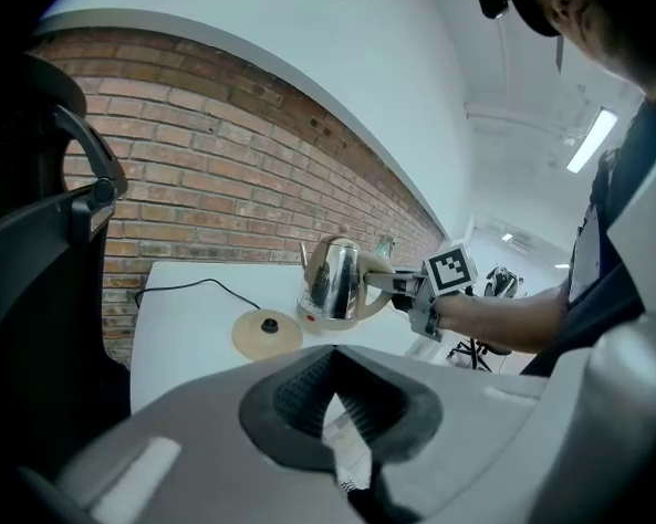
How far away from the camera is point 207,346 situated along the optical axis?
26.6 cm

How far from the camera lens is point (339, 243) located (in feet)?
1.125

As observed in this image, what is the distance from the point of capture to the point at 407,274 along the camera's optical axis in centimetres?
28.1

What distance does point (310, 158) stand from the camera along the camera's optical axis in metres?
0.638

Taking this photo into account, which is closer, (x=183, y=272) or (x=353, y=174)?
(x=183, y=272)

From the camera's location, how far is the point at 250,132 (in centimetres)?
45.4

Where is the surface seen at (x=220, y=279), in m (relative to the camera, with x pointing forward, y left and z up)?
(0.486, 0.344, -0.055)

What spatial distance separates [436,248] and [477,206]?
3.940ft

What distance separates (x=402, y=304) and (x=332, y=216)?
2.087ft

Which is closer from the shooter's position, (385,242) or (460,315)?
(460,315)

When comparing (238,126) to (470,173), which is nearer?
(238,126)

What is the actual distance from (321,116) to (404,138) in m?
0.495

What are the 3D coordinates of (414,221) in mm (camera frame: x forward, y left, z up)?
(1568, -882, 415)

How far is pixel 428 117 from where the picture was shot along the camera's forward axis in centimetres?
81.8

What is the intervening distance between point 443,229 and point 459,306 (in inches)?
96.06

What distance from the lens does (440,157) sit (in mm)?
1140

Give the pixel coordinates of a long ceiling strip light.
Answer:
(593, 139)

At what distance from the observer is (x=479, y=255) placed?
14.355 feet
